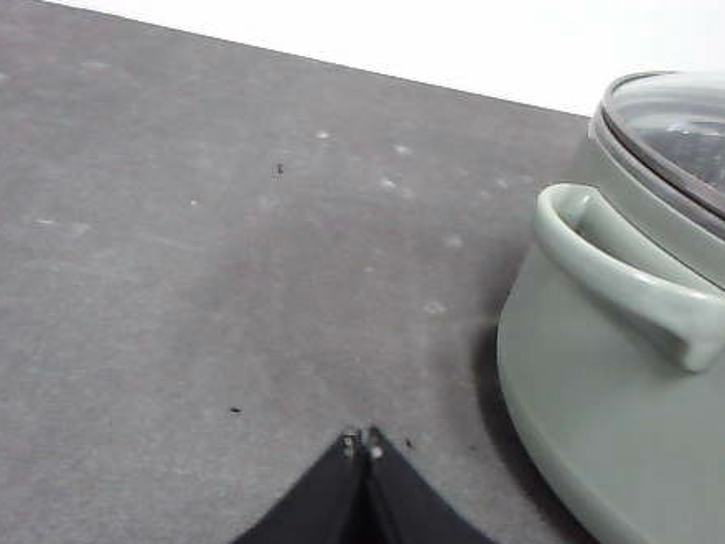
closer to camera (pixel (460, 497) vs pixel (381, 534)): pixel (381, 534)
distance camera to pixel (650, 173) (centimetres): 24.1
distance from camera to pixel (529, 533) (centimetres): 27.8
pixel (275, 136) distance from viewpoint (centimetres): 55.5
